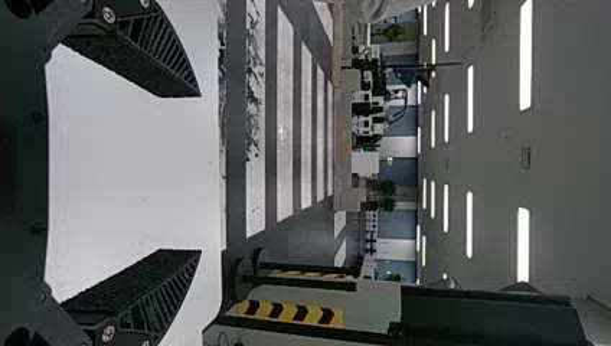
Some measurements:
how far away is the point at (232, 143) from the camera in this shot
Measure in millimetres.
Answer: About 2303 millimetres.
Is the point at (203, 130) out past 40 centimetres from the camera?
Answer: Yes.
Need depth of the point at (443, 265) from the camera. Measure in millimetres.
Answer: Around 8535 millimetres.
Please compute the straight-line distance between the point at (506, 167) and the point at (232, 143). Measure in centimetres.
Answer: They're about 376.3 centimetres apart.
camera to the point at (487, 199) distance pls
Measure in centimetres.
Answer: The camera is 499.0 centimetres from the point at (487, 199).
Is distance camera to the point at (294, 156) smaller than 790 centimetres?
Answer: Yes.
